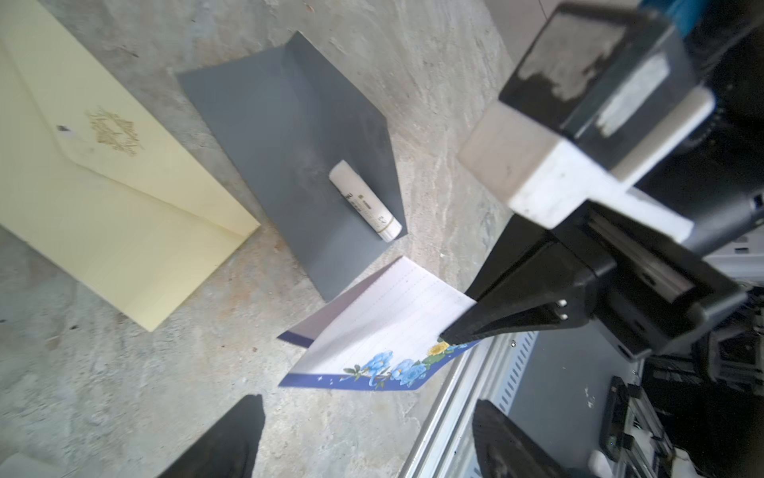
Drawing a vertical line through the letter @ (384, 331), how many of the cream envelope @ (104, 186) and the letter @ (384, 331) lie strictly to its left in the picture: one or none?

one

If pixel size alone were used to judge real size, would that method underestimate or overestimate the white glue stick @ (366, 200) relative to the letter @ (384, 331)?

underestimate

If the cream envelope @ (104, 186) is struck on the side facing away from the letter @ (384, 331), which way does it get knocked from the camera's view, left or right?

right

Moving your eyes downward from the top of the picture, which do you hit first: the cream envelope @ (104, 186) or the letter @ (384, 331)?

the cream envelope

If something moved straight from the lens to each object at the same pace, which trip, to the cream envelope @ (104, 186) or the white glue stick @ (366, 200), would be slower?

the white glue stick

